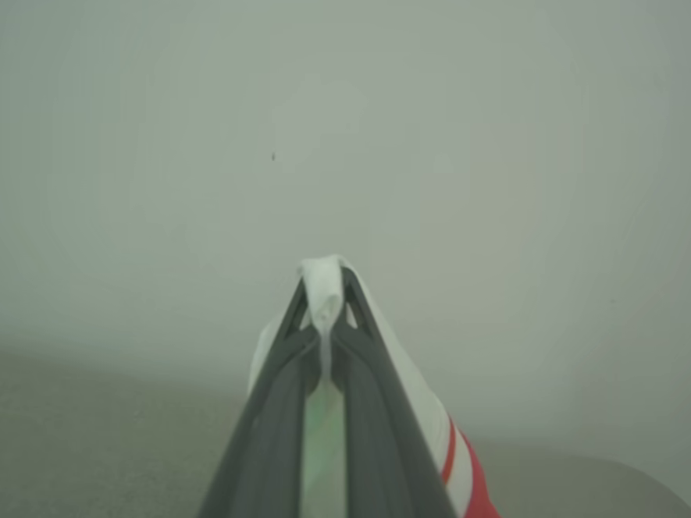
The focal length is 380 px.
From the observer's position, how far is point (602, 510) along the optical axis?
0.447 metres

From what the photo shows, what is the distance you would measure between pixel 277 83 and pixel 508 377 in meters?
0.552

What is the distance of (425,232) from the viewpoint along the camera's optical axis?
1.700ft

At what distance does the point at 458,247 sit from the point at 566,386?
33.6 centimetres

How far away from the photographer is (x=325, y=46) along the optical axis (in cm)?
43.5

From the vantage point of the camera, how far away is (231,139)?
0.439m

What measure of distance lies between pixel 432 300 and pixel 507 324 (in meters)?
0.132

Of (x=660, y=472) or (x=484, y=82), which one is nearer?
(x=484, y=82)

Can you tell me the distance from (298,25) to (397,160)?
0.627ft

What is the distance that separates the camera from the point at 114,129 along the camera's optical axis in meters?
0.410

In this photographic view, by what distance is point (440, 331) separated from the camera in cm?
56.8

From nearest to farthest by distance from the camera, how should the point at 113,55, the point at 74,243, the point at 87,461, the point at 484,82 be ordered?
the point at 87,461 → the point at 113,55 → the point at 74,243 → the point at 484,82

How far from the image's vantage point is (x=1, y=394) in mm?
284

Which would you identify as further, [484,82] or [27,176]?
[484,82]

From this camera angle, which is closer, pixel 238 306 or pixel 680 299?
pixel 238 306

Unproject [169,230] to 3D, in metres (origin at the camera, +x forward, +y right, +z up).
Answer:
(0.452, -0.216, 0.035)

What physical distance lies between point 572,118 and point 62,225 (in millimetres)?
660

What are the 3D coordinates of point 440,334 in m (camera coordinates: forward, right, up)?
(0.569, 0.140, -0.112)

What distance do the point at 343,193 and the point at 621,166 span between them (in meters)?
0.398

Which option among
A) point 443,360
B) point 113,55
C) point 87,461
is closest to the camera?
point 87,461

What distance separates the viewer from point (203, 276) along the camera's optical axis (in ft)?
1.562

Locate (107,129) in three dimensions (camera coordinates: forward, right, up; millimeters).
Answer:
(408, -268, 147)

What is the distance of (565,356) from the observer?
2.057 feet
